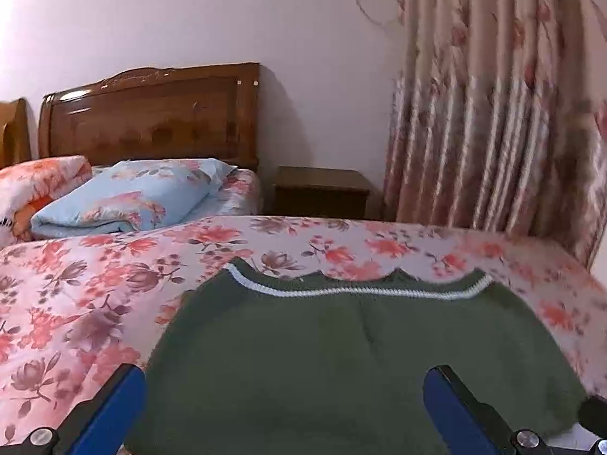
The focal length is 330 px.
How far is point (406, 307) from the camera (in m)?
0.33
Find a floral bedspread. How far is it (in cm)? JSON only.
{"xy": [48, 317], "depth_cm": 34.3}
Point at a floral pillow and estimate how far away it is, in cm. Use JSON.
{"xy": [12, 200], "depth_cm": 83.9}
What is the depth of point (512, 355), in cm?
26.3
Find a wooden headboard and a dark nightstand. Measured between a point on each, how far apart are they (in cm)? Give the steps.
Wooden headboard: at (144, 112), depth ≈ 159.7 cm
Dark nightstand: at (303, 190), depth ≈ 156.0 cm
Gap across the image ≈ 100.6 cm
Depth gap = 159.7 - 156.0 = 3.7 cm
Distance = sqrt(gap across the image^2 + depth gap^2) = sqrt(100.6^2 + 3.7^2) = 100.7 cm
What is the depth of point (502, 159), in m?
0.64
